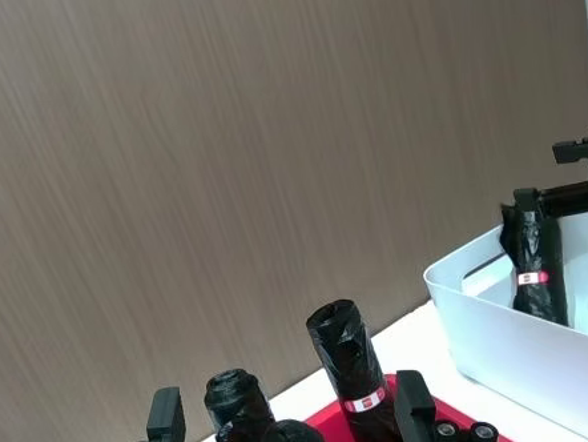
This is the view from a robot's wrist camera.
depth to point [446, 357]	596 mm
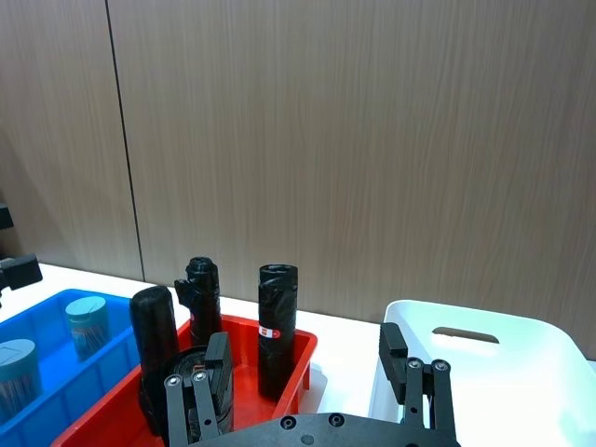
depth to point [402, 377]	136 mm
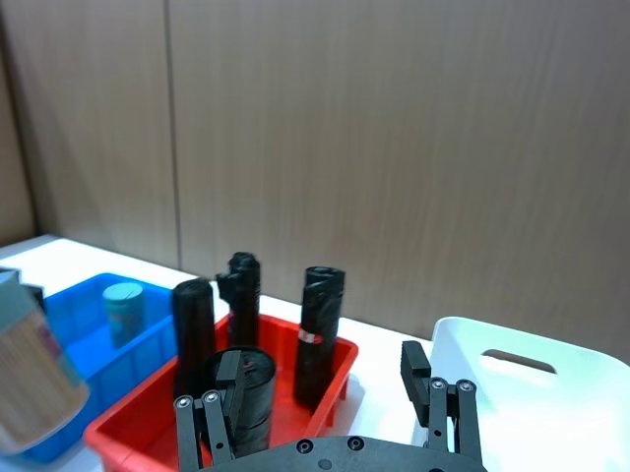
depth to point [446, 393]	131 mm
